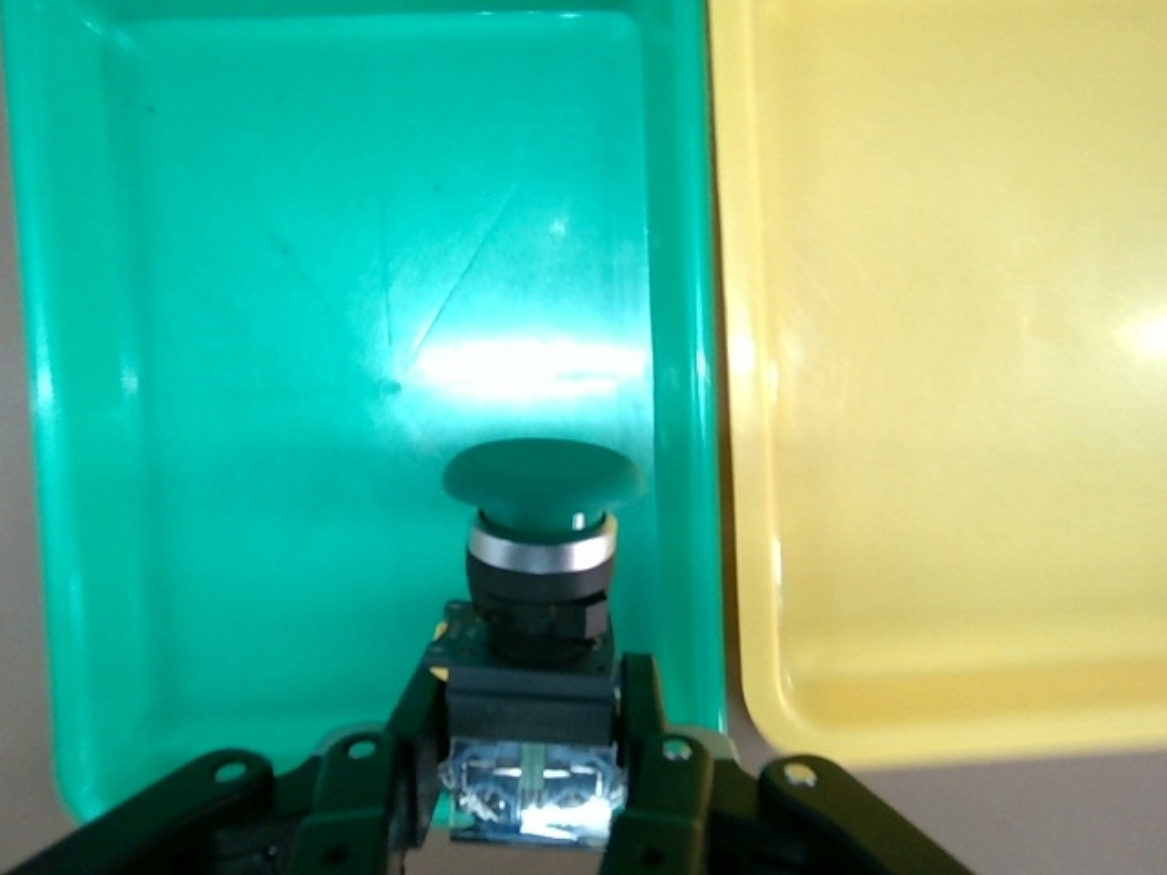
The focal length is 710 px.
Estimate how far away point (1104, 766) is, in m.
0.301
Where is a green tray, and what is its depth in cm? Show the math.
Position in the image: (347, 241)
Edges: (35, 409), (714, 378)
Size in pixels = √((714 − 35)² + (409 − 378)²) = 680 px
Actual size ≈ 24.7 cm
Depth = focal length × actual size / size in pixels = 710 × 24.7 / 680 = 25.8 cm
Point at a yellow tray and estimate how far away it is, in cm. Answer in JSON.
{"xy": [941, 172], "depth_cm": 28.6}
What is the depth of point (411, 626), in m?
0.287
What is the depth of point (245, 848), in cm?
10.3
